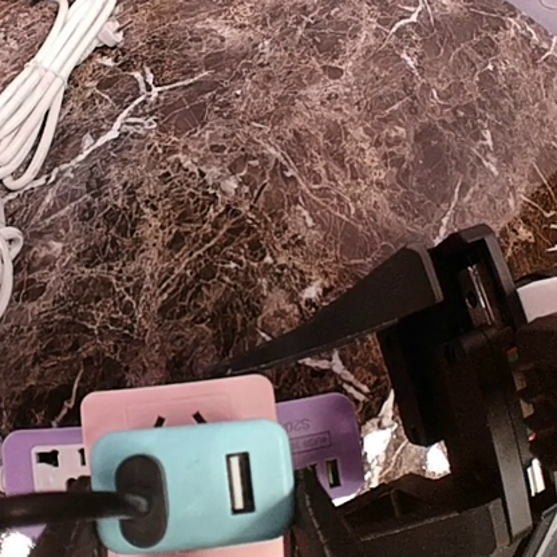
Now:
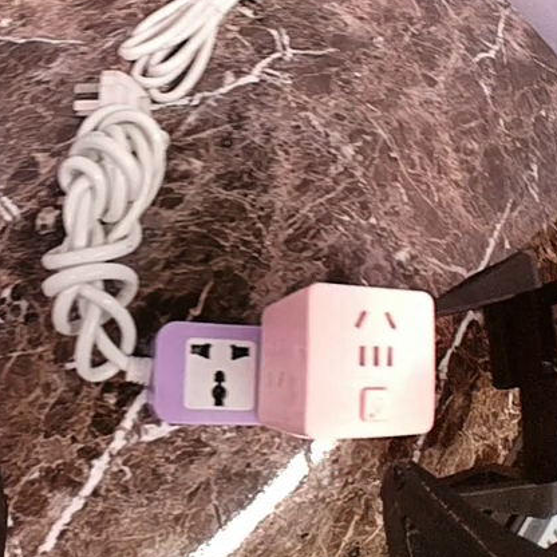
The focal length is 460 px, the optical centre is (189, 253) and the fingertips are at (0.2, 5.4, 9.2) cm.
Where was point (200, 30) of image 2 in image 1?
[39, 103]
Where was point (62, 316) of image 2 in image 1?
out of view
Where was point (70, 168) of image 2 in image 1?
out of view
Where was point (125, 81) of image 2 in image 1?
out of view
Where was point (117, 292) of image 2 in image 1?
out of view
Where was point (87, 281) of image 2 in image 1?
out of view
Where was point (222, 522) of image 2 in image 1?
out of view
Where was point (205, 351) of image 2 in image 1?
[54, 458]
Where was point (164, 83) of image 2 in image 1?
[14, 169]
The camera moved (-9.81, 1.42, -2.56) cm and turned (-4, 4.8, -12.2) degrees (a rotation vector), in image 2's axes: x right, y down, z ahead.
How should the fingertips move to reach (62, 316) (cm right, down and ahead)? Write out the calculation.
Same point in image 1: out of view, so can't triangulate
Depth by eye ≈ 20.8 cm
Right of the camera ≈ -5.9 cm
Down from the camera ≈ 2.9 cm
Offset = (right, down, depth) - fingertips = (-5.9, 2.9, 20.8) - (0.2, 5.4, 9.2) = (-6.1, -2.5, 11.6) cm
Between the fingers? no
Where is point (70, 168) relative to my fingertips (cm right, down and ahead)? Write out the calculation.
Same point in image 1: out of view, so can't triangulate
Depth by eye ≈ 21.8 cm
Right of the camera ≈ -5.8 cm
Down from the camera ≈ -4.2 cm
Offset = (right, down, depth) - fingertips = (-5.8, -4.2, 21.8) - (0.2, 5.4, 9.2) = (-6.0, -9.6, 12.6) cm
Between the fingers? no
